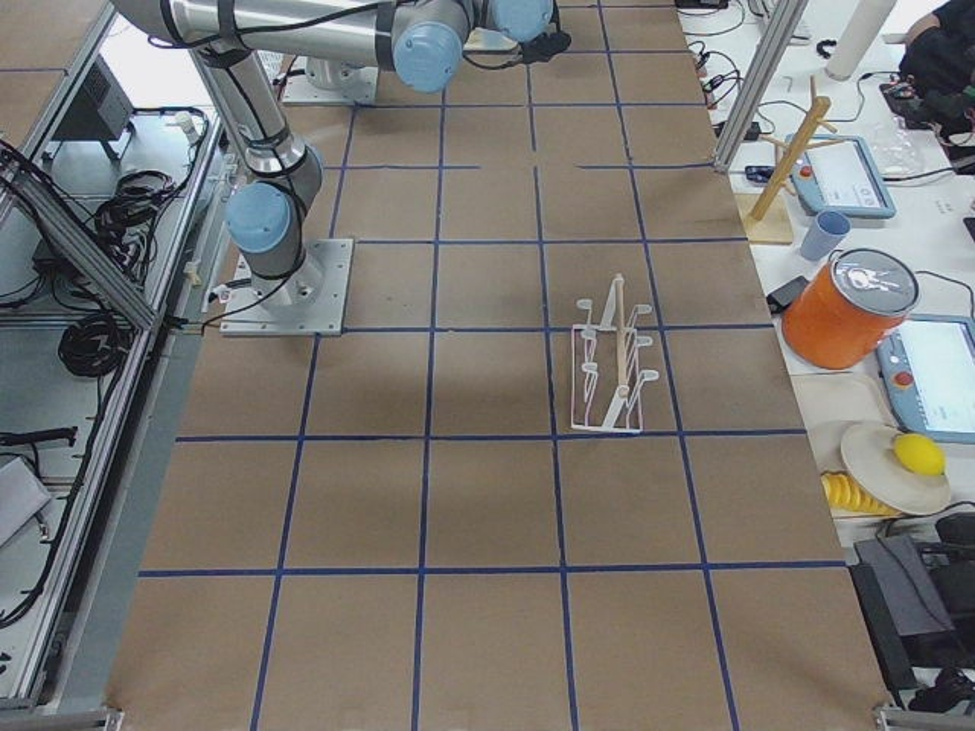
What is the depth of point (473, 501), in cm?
100.2
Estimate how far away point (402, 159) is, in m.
1.434
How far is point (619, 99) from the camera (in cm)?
155.3
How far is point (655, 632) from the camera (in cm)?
89.4
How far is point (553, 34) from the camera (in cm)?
88.3
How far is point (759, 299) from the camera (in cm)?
121.5
